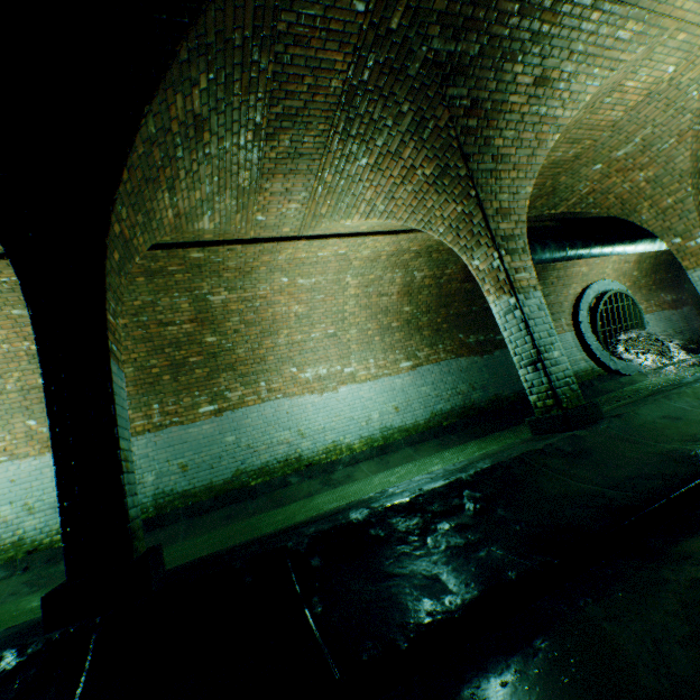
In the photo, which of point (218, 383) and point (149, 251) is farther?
point (218, 383)

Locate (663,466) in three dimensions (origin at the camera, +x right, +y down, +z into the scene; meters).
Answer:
(2.75, 1.02, 3.13)

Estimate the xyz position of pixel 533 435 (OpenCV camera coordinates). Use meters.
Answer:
(2.41, 1.13, 4.70)

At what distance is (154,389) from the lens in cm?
747

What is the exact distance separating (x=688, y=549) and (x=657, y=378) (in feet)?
39.3

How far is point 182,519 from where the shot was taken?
6936 mm

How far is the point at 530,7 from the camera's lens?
3730 millimetres

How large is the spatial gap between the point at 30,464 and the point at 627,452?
30.0 feet

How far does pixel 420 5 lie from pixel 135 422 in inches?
309

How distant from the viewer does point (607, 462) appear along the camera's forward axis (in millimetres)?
3436

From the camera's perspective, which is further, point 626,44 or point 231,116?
point 626,44

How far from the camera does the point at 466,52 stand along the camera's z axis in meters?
3.83

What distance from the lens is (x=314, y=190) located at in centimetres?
556

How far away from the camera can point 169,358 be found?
757 cm

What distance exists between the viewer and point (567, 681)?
4.64ft

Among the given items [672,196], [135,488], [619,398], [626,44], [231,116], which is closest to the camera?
[135,488]

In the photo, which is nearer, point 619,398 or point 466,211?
point 466,211

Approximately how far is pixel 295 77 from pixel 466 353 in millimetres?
8183

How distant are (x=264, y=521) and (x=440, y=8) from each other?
730cm

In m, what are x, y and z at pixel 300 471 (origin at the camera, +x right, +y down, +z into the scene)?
(-1.10, 2.68, 7.88)

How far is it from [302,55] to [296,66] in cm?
12

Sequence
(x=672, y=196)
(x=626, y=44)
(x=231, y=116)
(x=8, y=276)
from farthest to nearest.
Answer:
1. (x=672, y=196)
2. (x=8, y=276)
3. (x=626, y=44)
4. (x=231, y=116)

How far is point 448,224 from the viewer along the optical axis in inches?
206
